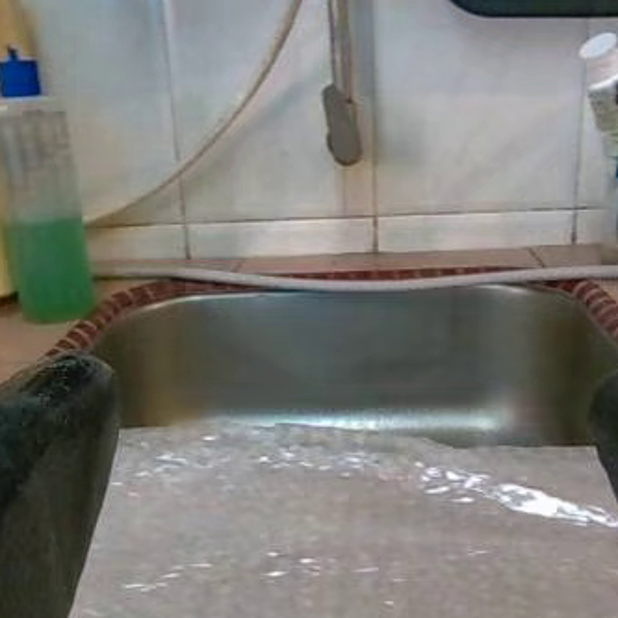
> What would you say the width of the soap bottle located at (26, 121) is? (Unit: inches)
Approx. 2.0 inches.
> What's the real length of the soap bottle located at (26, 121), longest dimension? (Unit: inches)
Approx. 8.0 inches.
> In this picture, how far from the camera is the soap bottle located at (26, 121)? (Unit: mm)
Approx. 535 millimetres.
